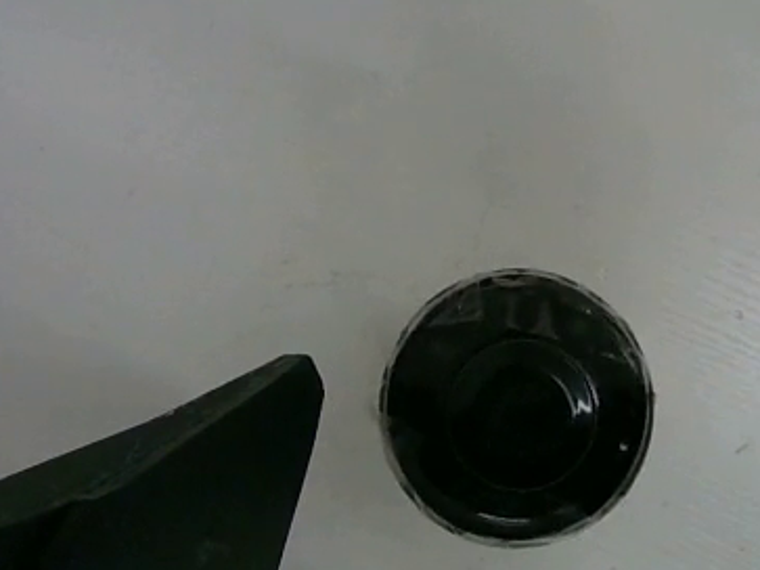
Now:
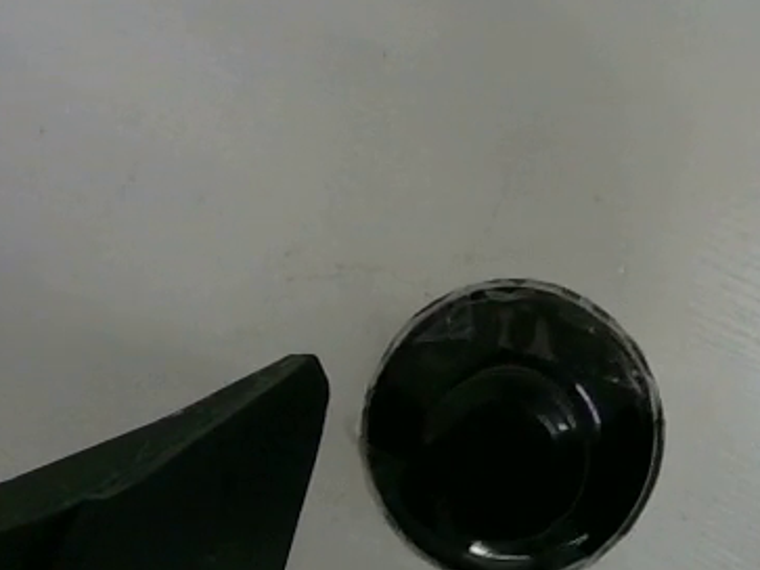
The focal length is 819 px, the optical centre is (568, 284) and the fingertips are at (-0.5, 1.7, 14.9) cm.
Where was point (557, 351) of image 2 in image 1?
[559, 332]
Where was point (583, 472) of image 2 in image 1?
[584, 437]
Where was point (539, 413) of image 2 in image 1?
[553, 374]
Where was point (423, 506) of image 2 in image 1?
[440, 475]
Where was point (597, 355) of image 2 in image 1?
[594, 334]
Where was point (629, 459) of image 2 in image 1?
[624, 428]
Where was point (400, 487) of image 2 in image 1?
[419, 458]
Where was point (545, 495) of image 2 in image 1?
[551, 459]
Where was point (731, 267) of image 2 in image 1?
[703, 268]
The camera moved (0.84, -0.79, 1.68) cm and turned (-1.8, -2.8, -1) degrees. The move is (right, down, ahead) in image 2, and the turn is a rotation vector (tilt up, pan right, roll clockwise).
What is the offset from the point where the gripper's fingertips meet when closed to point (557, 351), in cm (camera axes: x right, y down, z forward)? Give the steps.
Match in image 1: (559, 332)
Lens distortion: small
Corrected for the turn = (559, 332) rotated by (1.8, 2.8, 1) degrees = (598, 306)
Parallax in y = 306 - 351 = -45 px
Pixels from centre = 306 - 284 = 22 px
Depth = (focal length * move down - pixels from centre * move ahead) / parallax = (819 * (-0.79) - 22 * 1.68) / (-45) = (-647.01 - 36.96) / (-45) = -683.97 / (-45) = 15.2 cm
Right of the camera = (x - centre x) * depth / focal length = (557 - 568) * 15.2 / 819 = -0.2 cm
Down from the camera = (y - centre y) * depth / focal length = (351 - 284) * 15.2 / 819 = 1.2 cm
Offset = (right, down, depth) - fingertips = (-0.2, 1.2, 15.2) - (-0.5, 1.7, 14.9) = (0.3, -0.5, 0.3) cm
Between the fingers? yes
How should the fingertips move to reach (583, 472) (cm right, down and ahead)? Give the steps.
Match in image 1: (584, 437)
Lens distortion: small
Corrected for the turn = (584, 437) rotated by (1.8, 2.8, 1) degrees = (621, 411)
Parallax in y = 411 - 472 = -61 px
Pixels from centre = 411 - 284 = 127 px
Depth = (focal length * move down - pixels from centre * move ahead) / parallax = (819 * (-0.79) - 127 * 1.68) / (-61) = (-647.01 - 213.36) / (-61) = -860.37 / (-61) = 14.1 cm
Right of the camera = (x - centre x) * depth / focal length = (583 - 568) * 14.1 / 819 = 0.3 cm
Down from the camera = (y - centre y) * depth / focal length = (472 - 284) * 14.1 / 819 = 3.2 cm
Offset = (right, down, depth) - fingertips = (0.3, 3.2, 14.1) - (-0.5, 1.7, 14.9) = (0.8, 1.5, -0.8) cm
Between the fingers? yes
